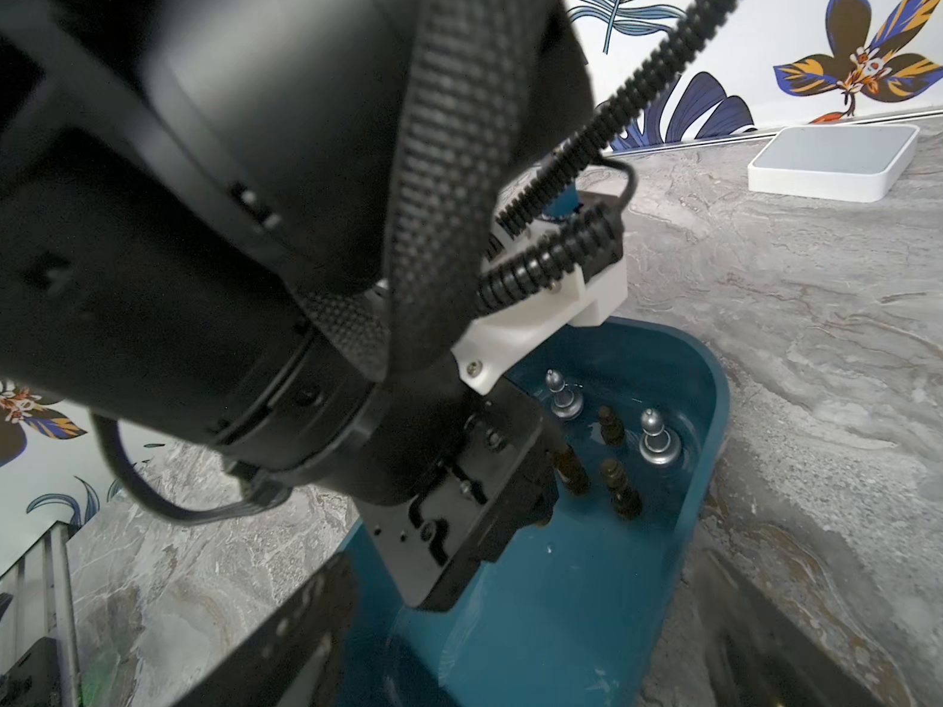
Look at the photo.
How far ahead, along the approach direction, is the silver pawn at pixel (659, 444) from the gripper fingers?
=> 131 mm
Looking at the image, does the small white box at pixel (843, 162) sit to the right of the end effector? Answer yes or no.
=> Yes
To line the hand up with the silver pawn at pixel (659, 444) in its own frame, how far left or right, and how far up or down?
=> Right 78 mm, then down 71 mm
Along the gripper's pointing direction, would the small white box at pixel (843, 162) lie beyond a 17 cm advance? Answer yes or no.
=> Yes
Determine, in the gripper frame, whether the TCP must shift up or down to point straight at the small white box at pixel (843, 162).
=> Up
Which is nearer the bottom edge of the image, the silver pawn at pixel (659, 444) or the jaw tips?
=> The jaw tips
